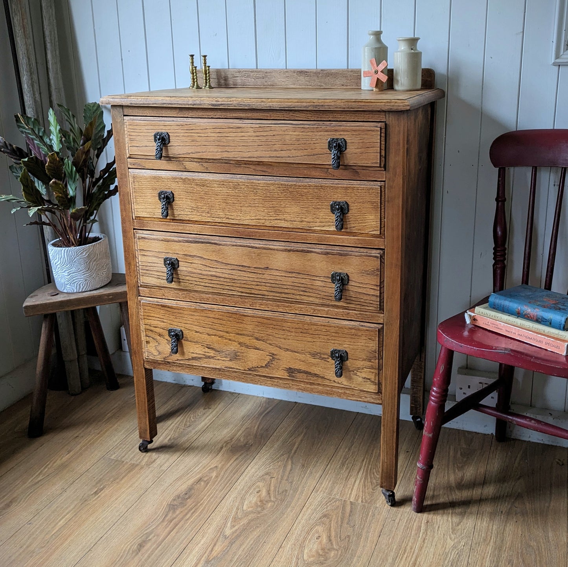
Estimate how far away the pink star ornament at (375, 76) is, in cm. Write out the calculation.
Opposite edges: (373, 58), (373, 90)
Real size: about 8.9 cm
Size in pixels = 90 - 58 = 32 px
Focal length: about 630 px
Distance = focal length * real size / size in pixels = 630 * 8.9 / 32 = 175.2 cm
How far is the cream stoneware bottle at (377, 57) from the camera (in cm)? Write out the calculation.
Opposite edges: (375, 30), (373, 89)
Real size: about 16.2 cm
Size in pixels = sqrt((375 - 373)^2 + (89 - 30)^2) = 59 px
Distance = focal length * real size / size in pixels = 630 * 16.2 / 59 = 173.0 cm
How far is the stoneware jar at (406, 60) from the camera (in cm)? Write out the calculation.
Opposite edges: (407, 37), (407, 90)
Real size: about 14.6 cm
Size in pixels = 90 - 37 = 53 px
Distance = focal length * real size / size in pixels = 630 * 14.6 / 53 = 173.5 cm
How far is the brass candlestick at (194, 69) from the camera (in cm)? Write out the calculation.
Opposite edges: (193, 54), (193, 88)
Real size: about 10.8 cm
Size in pixels = 88 - 54 = 34 px
Distance = focal length * real size / size in pixels = 630 * 10.8 / 34 = 200.1 cm
